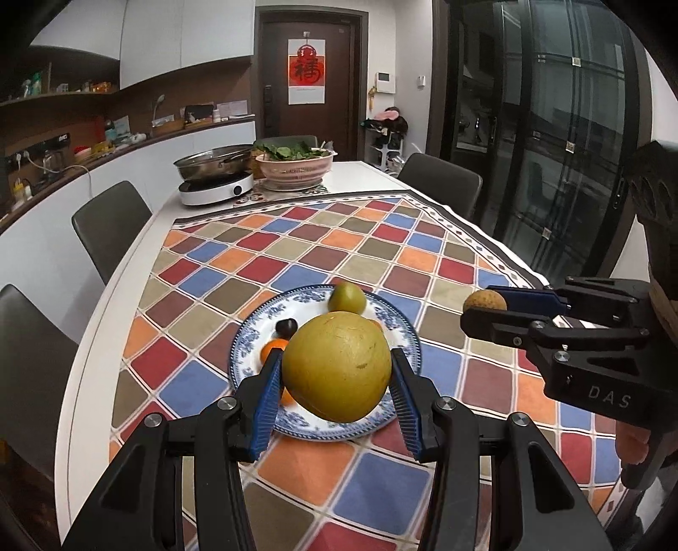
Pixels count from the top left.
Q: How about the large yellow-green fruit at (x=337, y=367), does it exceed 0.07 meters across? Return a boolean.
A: False
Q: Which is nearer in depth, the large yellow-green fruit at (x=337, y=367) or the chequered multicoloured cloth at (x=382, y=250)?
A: The large yellow-green fruit
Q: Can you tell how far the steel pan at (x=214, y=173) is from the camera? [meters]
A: 0.636 meters
